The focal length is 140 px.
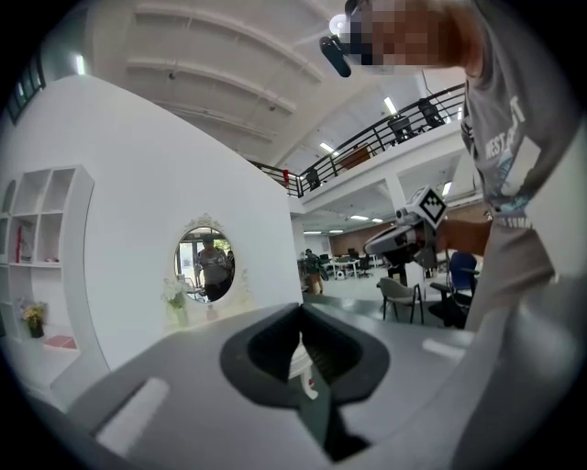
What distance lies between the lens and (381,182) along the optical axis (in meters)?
2.615

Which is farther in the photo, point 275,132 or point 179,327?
point 275,132

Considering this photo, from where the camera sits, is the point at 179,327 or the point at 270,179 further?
the point at 270,179

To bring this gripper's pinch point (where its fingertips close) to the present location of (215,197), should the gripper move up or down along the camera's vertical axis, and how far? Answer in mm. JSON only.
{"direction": "up", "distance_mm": 414}

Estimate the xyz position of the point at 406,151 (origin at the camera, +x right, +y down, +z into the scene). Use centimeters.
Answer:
(212.3, -165.4, 197.7)

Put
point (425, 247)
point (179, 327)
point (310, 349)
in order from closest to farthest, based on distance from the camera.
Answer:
point (310, 349), point (425, 247), point (179, 327)

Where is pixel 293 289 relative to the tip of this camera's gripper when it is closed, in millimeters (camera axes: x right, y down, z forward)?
(-36, 581, 1485)

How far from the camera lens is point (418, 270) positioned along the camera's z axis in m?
2.014

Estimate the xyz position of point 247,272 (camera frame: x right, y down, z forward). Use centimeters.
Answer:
(-45.9, 33.1, 122.9)

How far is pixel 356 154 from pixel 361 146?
26.1 cm

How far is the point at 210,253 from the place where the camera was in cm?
104.0

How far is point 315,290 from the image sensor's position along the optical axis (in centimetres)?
510.7

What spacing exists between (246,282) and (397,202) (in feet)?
9.434

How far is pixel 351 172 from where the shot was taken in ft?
9.926

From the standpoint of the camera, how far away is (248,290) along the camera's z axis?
1.190 m

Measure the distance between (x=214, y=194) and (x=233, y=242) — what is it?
1.616 feet

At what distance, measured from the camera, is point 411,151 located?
1.933 metres

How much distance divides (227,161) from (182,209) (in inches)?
28.53

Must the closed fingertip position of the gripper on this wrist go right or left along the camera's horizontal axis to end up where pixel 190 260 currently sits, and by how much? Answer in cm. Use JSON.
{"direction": "left", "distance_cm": 83.8}

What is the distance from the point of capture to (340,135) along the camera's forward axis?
15.286ft

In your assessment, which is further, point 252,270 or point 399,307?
point 399,307

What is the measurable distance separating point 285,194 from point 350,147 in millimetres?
3187

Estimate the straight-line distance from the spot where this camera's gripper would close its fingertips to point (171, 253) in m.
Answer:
1.178

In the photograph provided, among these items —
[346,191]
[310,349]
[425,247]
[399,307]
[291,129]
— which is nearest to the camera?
[310,349]

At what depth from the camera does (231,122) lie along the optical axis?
3.748 meters

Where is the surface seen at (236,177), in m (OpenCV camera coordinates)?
(-0.642, -0.634, 1.341)

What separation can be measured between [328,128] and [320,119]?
102.2 cm
